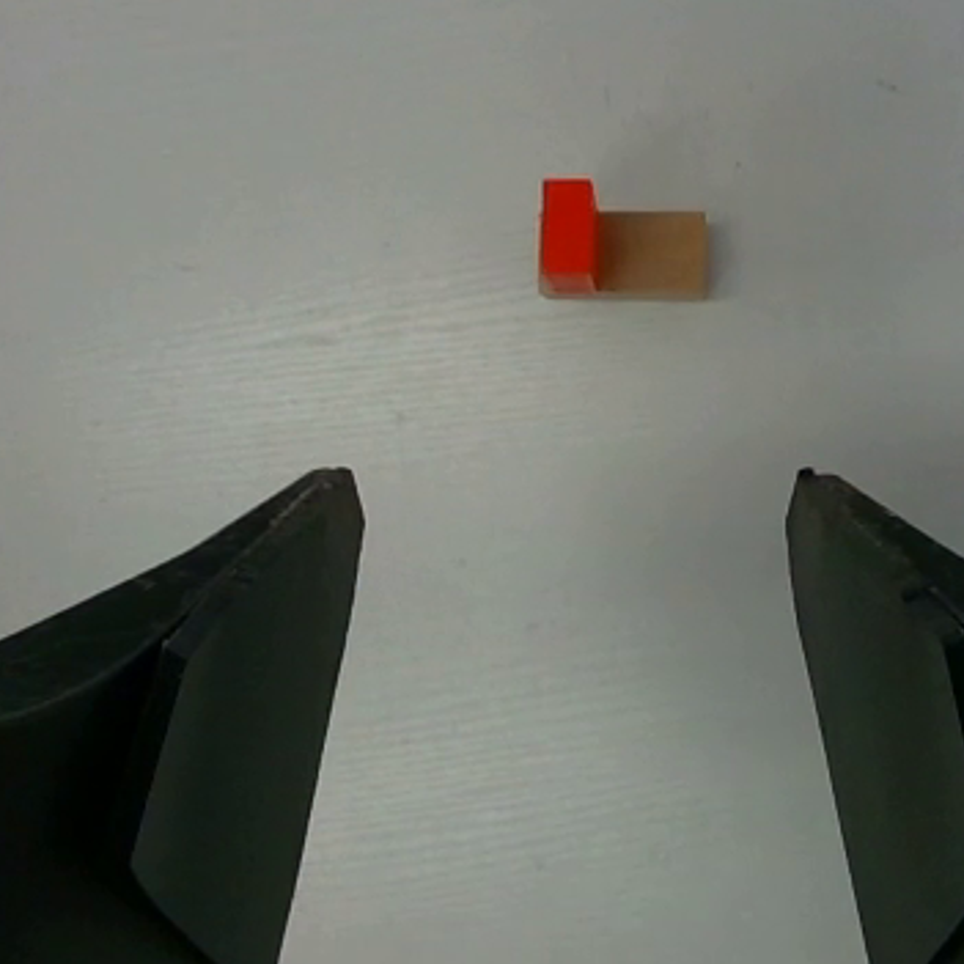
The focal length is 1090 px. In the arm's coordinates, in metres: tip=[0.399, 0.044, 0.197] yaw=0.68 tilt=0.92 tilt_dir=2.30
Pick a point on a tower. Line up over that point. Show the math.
Tower: at (616, 248)
Where the gripper would land: (620, 450)
Gap right in the image ≈ 0.000 m
Gap up in the image ≈ 0.060 m
Image right, in the arm's axes = (cos(yaw), sin(yaw)) = (cos(0.68), sin(0.68)) = (0.778, 0.629)
Image up, in the arm's axes = (-sin(yaw), cos(yaw)) = (-0.629, 0.778)
Move = gap right × image right + gap up × image up = 0.000 × (0.778, 0.629) + 0.060 × (-0.629, 0.778) = (-0.038, 0.047) m
Goal = tip + move = (0.399, 0.044) + (-0.038, 0.047) = (0.361, 0.091) m
Distance to move = √((-0.038)² + 0.047²) = 0.060 m
Lined up before moving (within 0.02 m)? 0.060 ≥ 0.02, so no
